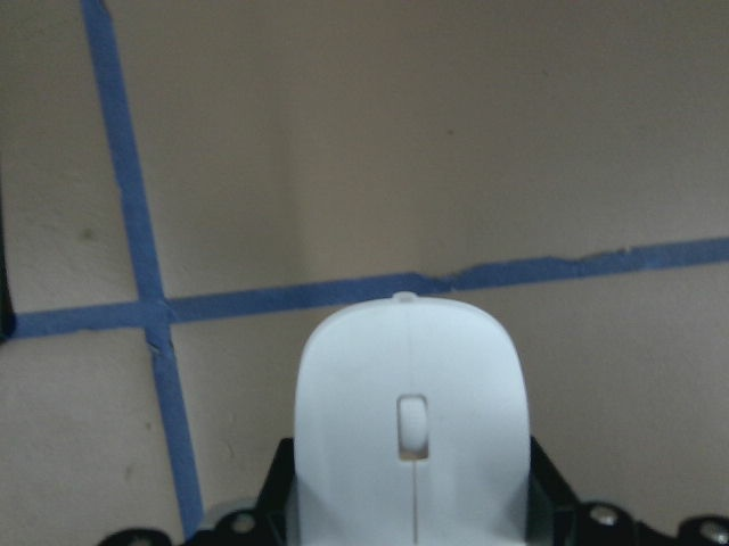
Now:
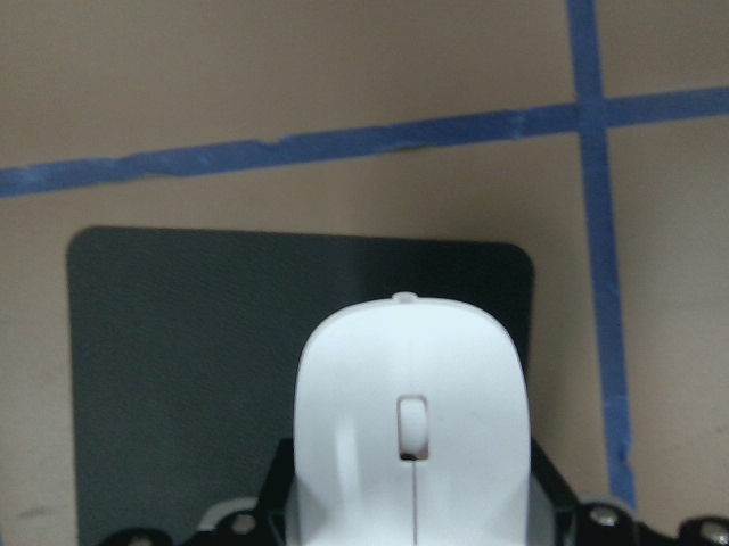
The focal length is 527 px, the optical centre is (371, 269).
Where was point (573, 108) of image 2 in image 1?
out of view
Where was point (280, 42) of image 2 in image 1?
out of view
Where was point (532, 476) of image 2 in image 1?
on the gripper
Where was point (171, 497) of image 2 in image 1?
out of view
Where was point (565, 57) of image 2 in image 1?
out of view
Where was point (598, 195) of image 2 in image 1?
out of view
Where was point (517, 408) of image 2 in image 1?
moved
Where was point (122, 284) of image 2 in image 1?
out of view
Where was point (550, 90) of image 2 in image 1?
out of view
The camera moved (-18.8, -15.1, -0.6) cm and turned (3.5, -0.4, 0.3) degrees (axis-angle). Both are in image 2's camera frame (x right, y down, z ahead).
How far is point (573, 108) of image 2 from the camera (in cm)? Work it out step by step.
In image 1: out of view, so can't triangulate
Estimated depth ≈ 18.3 cm
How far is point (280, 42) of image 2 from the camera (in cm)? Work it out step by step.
In image 1: out of view, so can't triangulate
Estimated depth ≈ 17.9 cm
